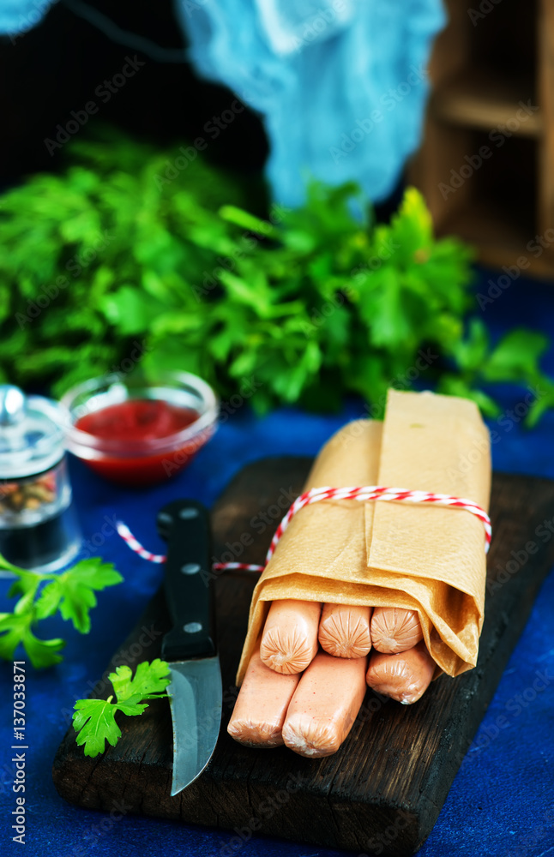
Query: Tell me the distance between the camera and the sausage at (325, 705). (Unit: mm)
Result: Roughly 530 mm from the viewpoint.
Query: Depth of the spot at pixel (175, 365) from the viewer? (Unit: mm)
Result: Estimated at 813 mm.
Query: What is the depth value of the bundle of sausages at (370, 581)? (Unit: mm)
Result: Close to 546 mm.
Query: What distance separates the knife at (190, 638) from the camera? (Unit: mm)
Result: I'd say 578 mm.
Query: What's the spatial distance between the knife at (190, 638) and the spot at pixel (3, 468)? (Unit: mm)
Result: It's about 148 mm.
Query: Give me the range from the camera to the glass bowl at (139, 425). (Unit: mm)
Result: Around 758 mm.
